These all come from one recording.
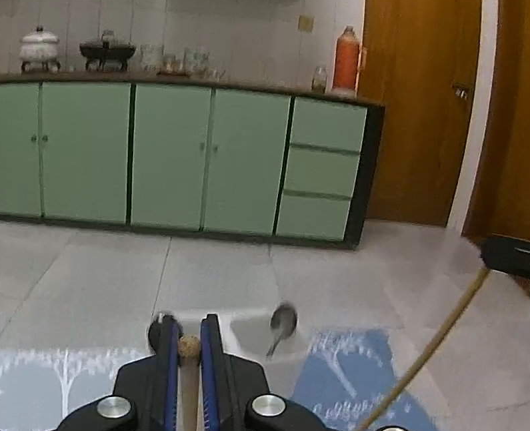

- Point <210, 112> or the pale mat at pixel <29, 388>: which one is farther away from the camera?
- Point <210, 112>, I'd say.
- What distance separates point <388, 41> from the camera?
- 2.30 meters.
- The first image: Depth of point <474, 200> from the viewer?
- Roughly 2.60 meters.
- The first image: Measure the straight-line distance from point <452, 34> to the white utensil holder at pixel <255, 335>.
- I'd say 2.65 meters.
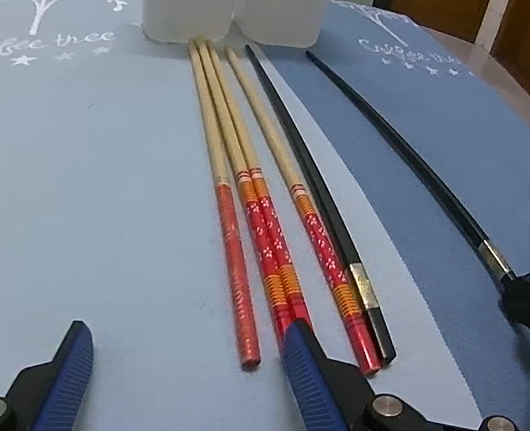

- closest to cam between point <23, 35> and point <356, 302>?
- Point <356, 302> sits closer.
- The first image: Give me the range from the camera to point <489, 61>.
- I'd say 2.33 meters.
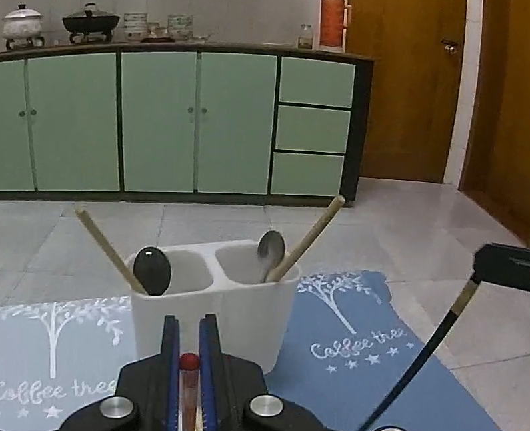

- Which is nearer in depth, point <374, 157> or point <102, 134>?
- Point <102, 134>, I think.
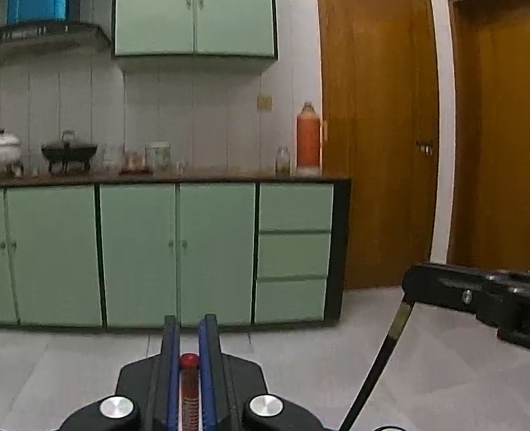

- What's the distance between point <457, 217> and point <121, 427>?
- I get 2.88 meters.
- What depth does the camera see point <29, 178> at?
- Estimated at 1.74 meters.
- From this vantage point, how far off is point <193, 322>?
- 1.92 meters.
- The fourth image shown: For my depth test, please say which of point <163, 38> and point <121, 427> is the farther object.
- Point <163, 38> is deeper.
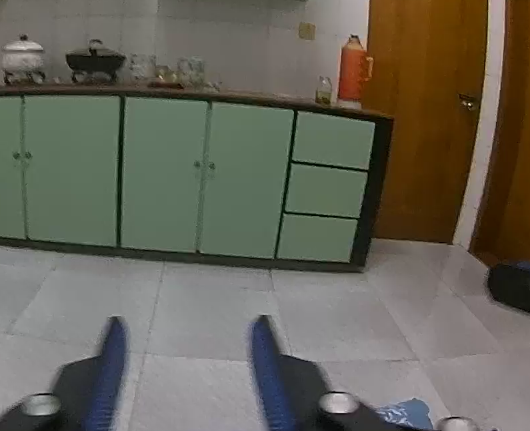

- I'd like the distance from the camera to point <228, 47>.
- It's about 2.07 meters away.
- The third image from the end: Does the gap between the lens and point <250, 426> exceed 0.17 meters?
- No
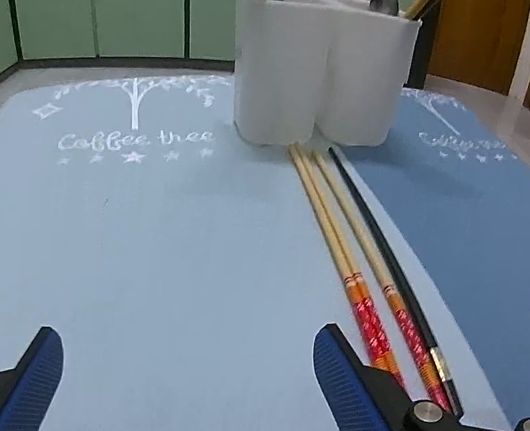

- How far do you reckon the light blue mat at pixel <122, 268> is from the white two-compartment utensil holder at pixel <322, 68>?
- I'd say 0.21 meters.
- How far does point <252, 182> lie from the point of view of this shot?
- Around 0.29 meters.
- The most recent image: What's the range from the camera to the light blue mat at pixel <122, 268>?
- Approximately 0.21 meters.
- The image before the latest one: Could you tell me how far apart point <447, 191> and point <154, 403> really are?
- Somewhere around 2.28 meters.
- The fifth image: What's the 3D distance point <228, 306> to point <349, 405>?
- Around 1.53 meters, point to point.
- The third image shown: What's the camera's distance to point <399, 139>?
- Roughly 2.62 meters from the viewpoint.
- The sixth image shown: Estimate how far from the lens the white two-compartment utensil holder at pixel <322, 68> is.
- Maybe 0.31 meters.
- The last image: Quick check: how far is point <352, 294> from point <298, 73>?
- My estimate is 0.17 meters.
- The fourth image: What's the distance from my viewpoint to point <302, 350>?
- Roughly 1.84 meters from the viewpoint.
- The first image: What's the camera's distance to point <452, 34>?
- Roughly 2.32 meters from the viewpoint.
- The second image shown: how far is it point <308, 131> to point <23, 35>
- roughly 0.23 meters
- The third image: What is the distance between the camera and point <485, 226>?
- It's roughly 2.17 meters from the lens.
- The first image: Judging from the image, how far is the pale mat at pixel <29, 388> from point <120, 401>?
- roughly 0.41 meters
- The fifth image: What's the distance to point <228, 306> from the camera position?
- About 1.58 meters.
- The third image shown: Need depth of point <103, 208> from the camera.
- It's roughly 1.87 meters from the lens.
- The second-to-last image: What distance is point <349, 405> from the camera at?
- I'd say 0.09 meters.
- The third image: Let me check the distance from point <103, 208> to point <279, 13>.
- Straight line: 1.47 meters.
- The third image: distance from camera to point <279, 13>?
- About 2.17 meters.
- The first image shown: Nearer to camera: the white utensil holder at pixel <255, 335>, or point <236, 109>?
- the white utensil holder at pixel <255, 335>
